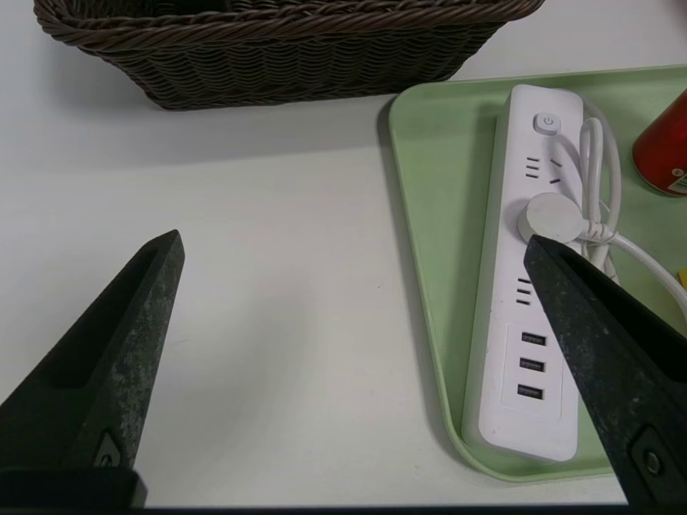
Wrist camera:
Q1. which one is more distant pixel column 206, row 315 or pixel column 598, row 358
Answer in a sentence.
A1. Of pixel column 206, row 315 and pixel column 598, row 358, the one with the larger depth is pixel column 206, row 315.

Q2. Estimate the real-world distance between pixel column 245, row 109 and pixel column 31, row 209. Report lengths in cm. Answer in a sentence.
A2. Pixel column 245, row 109 and pixel column 31, row 209 are 16.7 centimeters apart.

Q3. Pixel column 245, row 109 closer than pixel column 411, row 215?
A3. No.

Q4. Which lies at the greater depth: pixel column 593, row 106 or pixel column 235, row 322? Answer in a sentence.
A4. Of pixel column 593, row 106 and pixel column 235, row 322, the one sitting further away is pixel column 593, row 106.

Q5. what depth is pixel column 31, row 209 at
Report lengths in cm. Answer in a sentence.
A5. From the look of it, pixel column 31, row 209 is 30.7 centimeters from the camera.

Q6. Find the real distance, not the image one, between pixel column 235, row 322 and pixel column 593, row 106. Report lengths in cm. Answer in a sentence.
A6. The distance from pixel column 235, row 322 to pixel column 593, row 106 is 28.4 centimeters.

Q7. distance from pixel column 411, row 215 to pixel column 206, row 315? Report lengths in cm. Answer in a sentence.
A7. The 3D distance between pixel column 411, row 215 and pixel column 206, row 315 comes to 14.4 centimeters.

